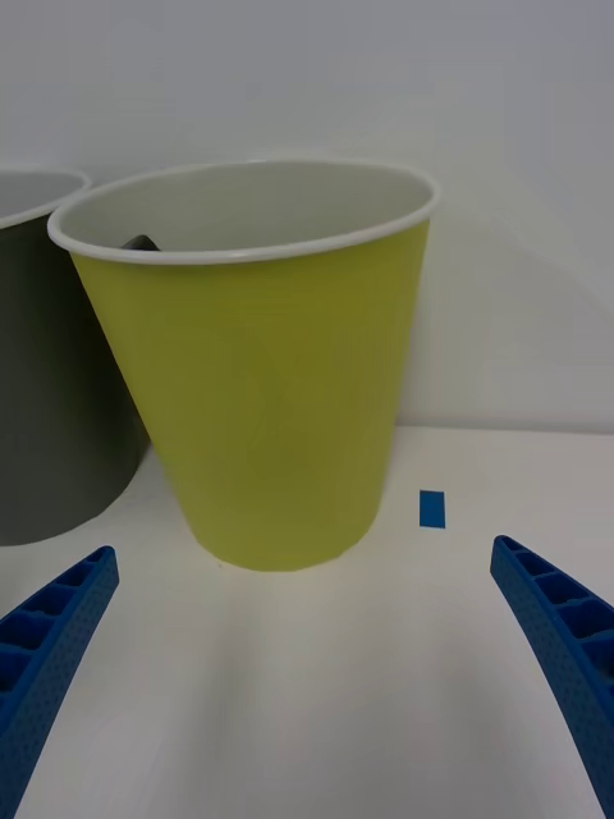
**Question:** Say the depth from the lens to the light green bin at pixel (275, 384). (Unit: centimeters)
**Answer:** About 24.1 cm.

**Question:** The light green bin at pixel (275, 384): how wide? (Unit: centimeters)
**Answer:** About 17.1 cm.

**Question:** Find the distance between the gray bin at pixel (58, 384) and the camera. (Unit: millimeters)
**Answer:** About 325 mm.

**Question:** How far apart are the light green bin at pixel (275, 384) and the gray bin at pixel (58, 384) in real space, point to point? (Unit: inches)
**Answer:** About 6.7 in.

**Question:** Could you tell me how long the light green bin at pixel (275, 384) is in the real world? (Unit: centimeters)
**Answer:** About 25.2 cm.

